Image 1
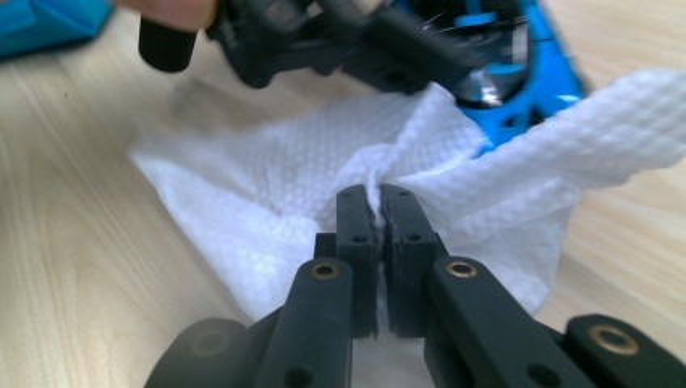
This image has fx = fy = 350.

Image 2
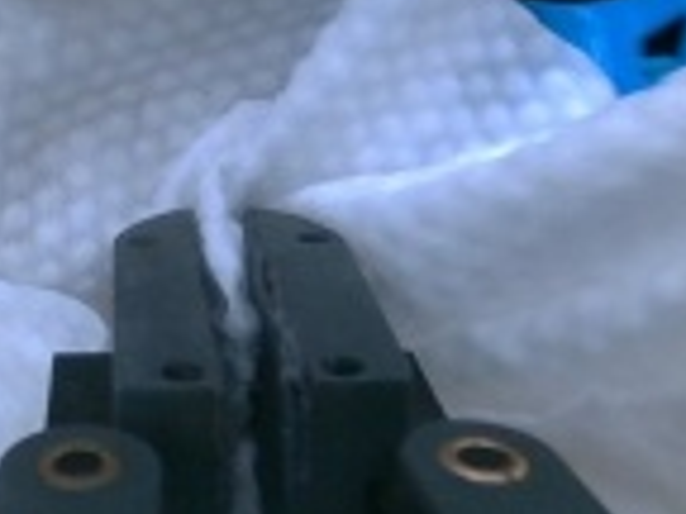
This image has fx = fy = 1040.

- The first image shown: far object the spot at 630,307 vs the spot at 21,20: The spot at 21,20.
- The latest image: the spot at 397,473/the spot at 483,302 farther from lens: The spot at 483,302.
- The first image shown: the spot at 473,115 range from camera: 12 cm.
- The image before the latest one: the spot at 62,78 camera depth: 21 cm.
